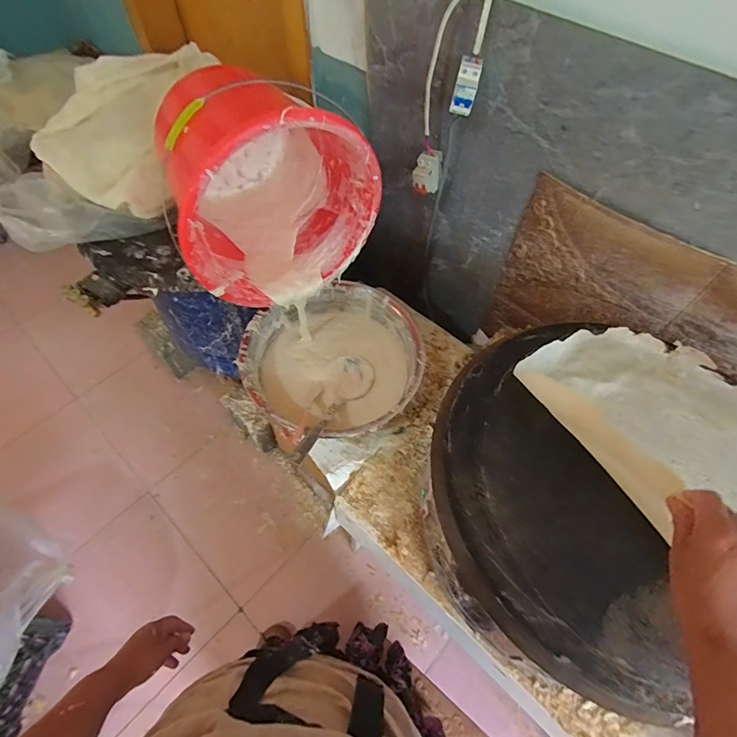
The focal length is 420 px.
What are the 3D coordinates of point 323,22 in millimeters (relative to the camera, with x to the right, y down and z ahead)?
(-105, -801, 983)

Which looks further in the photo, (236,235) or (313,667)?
(236,235)

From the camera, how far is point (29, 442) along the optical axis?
1.49 meters

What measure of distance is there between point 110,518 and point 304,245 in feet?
3.71

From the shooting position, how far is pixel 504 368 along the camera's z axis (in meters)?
0.68

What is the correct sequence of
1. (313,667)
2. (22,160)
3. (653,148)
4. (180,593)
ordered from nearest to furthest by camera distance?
(313,667) → (653,148) → (180,593) → (22,160)

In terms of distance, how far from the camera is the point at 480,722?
1.14m

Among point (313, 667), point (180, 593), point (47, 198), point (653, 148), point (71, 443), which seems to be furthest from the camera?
point (71, 443)

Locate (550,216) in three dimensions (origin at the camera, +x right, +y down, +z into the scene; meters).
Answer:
(0.357, -0.298, 0.831)

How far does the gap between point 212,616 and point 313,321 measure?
92.8 centimetres

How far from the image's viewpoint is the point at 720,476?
0.60m

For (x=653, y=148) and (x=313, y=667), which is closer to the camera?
(x=313, y=667)

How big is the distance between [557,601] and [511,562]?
0.220 ft

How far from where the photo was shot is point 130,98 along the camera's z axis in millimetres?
1021

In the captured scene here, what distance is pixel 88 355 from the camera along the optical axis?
1672 millimetres

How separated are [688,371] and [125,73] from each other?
1.34m

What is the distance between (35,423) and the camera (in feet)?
5.00

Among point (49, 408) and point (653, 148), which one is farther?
point (49, 408)

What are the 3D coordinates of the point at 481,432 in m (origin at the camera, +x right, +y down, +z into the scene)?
(0.171, 0.096, 0.640)

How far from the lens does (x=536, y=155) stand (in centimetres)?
80.1

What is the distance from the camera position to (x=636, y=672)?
0.49m

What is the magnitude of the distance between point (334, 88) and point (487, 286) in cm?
64.8

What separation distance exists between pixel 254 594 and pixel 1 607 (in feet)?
2.00
